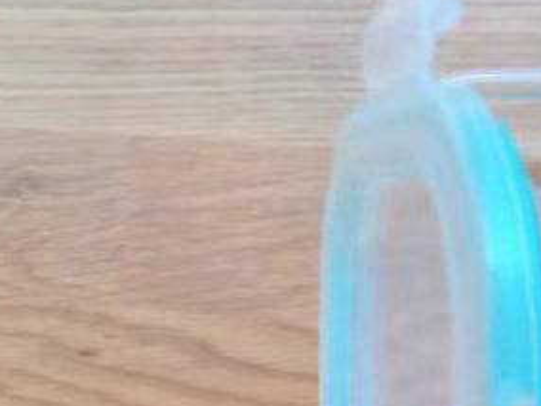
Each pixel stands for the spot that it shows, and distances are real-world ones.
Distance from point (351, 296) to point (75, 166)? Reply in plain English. Straight line: 9.1 centimeters.
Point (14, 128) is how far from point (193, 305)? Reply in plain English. Approximately 7.5 centimeters.
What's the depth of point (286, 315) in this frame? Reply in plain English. 33.7 centimeters from the camera.
